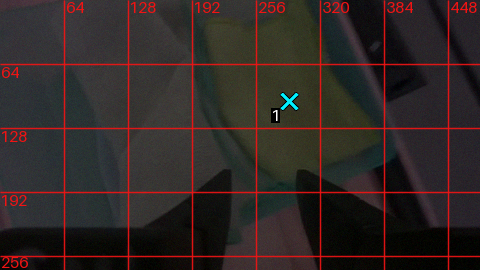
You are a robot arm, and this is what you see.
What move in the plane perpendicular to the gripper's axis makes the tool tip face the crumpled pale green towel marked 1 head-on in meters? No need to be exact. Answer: 0.03 m to the right; 0.01 m up
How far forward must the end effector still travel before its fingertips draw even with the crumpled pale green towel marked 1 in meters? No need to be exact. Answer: 0.10 m
